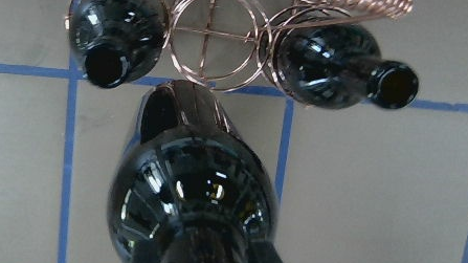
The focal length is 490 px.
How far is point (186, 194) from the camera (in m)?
0.178
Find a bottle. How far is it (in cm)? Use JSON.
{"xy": [110, 48], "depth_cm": 25.9}
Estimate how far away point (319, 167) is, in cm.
54.4
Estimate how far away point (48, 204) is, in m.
0.541
